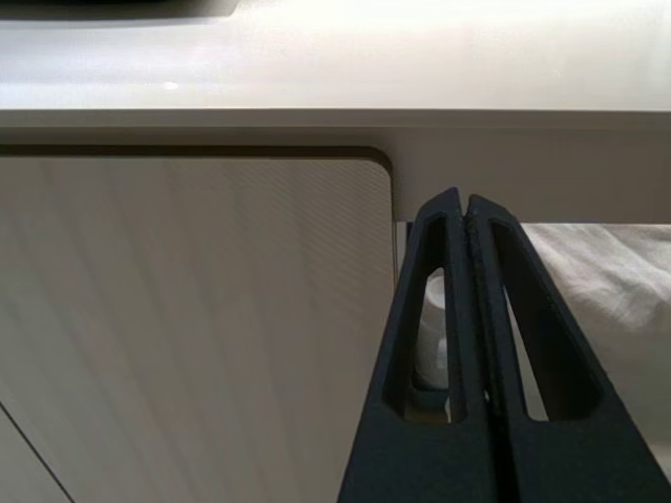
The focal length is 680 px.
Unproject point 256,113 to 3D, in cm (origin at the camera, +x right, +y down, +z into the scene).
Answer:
(-5.0, -9.1, 45.7)

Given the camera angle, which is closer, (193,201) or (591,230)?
(193,201)

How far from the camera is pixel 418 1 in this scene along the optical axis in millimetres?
565

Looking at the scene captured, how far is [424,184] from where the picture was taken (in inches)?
19.21

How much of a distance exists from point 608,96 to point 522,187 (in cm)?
8.5

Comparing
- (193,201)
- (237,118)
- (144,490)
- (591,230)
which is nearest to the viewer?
(237,118)

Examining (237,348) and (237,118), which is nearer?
(237,118)

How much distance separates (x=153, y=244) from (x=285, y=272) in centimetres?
10.2

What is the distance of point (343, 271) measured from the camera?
54.3cm

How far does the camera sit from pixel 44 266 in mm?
574

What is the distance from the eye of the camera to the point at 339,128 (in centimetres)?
46.3

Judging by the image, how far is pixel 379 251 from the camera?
20.65 inches

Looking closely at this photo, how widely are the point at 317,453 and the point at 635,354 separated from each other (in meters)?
0.38

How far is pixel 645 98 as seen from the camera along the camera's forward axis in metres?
0.44

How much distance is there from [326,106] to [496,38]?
15.7 centimetres

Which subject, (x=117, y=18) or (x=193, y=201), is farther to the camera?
(x=117, y=18)

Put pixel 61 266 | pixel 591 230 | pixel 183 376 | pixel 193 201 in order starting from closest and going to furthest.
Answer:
pixel 193 201 → pixel 61 266 → pixel 183 376 → pixel 591 230

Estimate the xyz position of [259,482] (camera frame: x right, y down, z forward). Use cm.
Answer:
(-8.5, 26.7, 80.7)

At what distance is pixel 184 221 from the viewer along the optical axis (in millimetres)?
521

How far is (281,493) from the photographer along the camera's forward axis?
0.82 metres

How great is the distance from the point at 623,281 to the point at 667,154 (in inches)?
13.15

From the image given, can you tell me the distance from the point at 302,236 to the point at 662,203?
0.874 feet

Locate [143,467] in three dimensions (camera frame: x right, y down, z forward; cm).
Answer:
(-21.6, 24.6, 80.5)
